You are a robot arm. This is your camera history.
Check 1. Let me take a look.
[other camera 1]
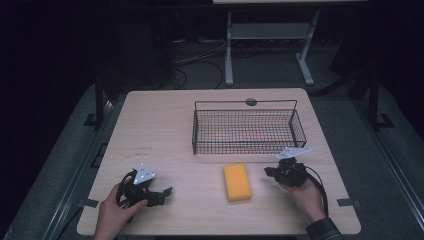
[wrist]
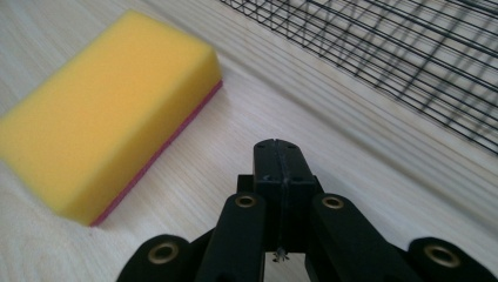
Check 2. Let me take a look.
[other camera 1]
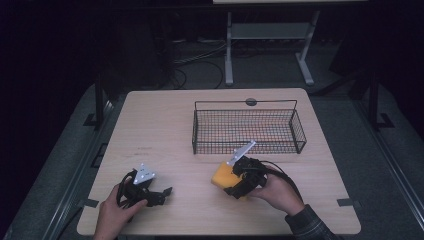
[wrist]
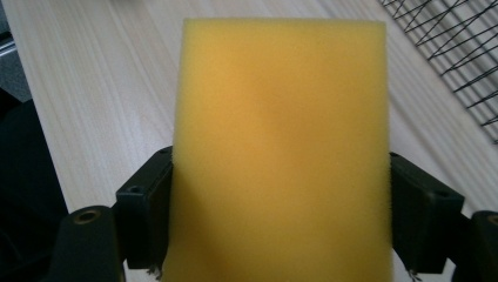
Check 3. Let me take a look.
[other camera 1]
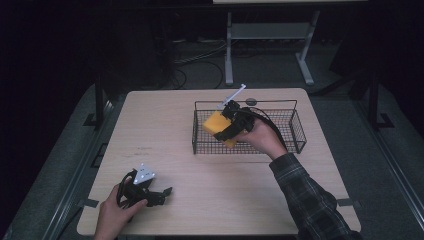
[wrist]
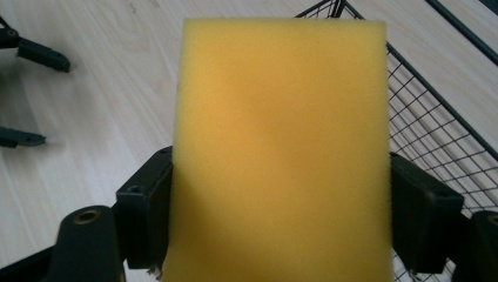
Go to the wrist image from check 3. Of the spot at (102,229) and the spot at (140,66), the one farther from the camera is the spot at (140,66).
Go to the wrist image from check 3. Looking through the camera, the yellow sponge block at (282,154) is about 77 mm away.
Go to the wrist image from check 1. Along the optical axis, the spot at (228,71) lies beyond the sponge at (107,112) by 40 mm.
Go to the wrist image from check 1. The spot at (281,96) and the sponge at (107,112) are 96 mm apart.
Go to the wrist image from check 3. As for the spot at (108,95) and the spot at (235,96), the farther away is the spot at (108,95).
